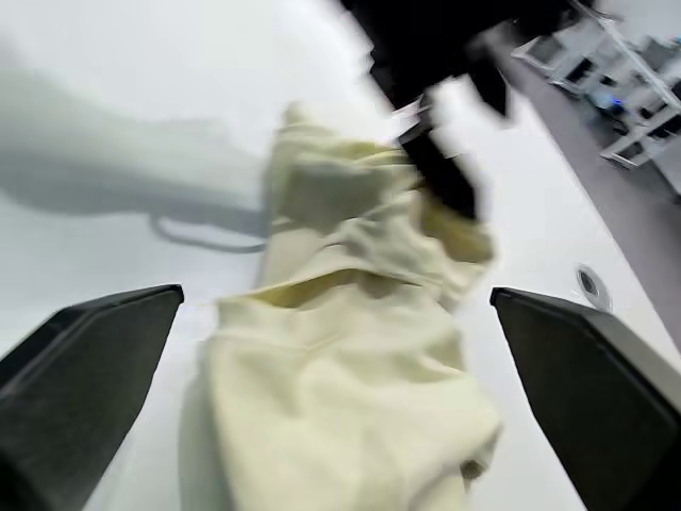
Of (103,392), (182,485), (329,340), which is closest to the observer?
(103,392)

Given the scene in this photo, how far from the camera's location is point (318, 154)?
0.768ft

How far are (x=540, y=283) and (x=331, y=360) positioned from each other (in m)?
0.256

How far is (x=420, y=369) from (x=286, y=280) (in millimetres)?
91

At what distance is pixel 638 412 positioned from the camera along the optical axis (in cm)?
5.2

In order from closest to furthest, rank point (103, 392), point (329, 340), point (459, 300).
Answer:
point (103, 392), point (329, 340), point (459, 300)

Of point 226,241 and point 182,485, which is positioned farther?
point 226,241

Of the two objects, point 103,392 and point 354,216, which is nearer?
point 103,392

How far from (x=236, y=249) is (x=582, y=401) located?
169 millimetres

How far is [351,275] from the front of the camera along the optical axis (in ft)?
0.671

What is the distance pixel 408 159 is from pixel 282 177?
0.088 meters

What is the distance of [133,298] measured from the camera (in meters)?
0.077

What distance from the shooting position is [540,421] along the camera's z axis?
0.078 metres

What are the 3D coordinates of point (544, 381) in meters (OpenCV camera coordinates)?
(0.048, 0.026, 0.076)

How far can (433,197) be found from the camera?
181 mm

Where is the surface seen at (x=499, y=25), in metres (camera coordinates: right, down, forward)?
(0.079, -0.124, 0.161)

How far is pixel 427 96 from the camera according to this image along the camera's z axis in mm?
179

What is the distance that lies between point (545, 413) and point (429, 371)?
10.7 cm

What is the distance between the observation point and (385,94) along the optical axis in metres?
0.184

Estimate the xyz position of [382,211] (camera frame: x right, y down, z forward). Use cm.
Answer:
(2.8, -4.2, 22.1)

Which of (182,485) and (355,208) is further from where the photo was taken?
(355,208)

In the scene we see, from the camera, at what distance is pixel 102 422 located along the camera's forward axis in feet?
0.219
